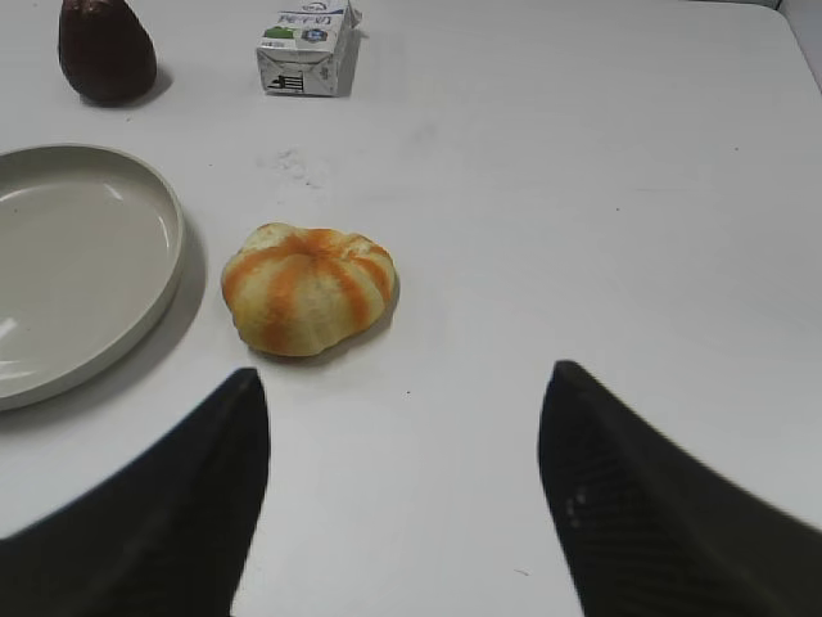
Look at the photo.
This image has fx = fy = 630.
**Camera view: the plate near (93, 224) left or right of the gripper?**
That's left.

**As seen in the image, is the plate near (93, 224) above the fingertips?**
Yes.

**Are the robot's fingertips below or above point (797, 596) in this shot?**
The robot's fingertips appear above point (797, 596) in the shot.

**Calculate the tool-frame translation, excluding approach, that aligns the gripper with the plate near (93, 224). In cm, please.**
Go 22.3 cm left and 7.8 cm down.

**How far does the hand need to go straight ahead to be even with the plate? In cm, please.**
34.7 cm in the pointing direction.

